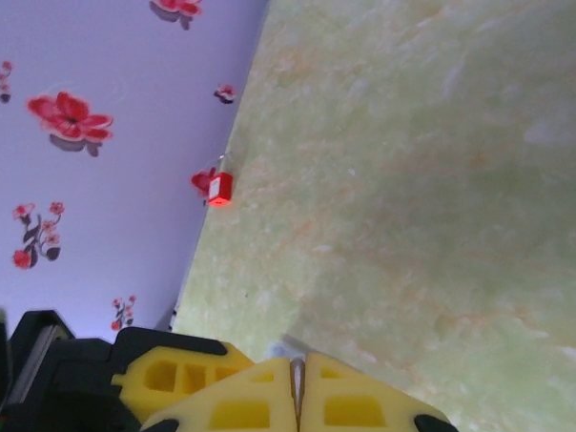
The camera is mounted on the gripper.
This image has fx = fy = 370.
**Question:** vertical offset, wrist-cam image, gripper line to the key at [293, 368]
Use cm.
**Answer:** Up: 0.9 centimeters

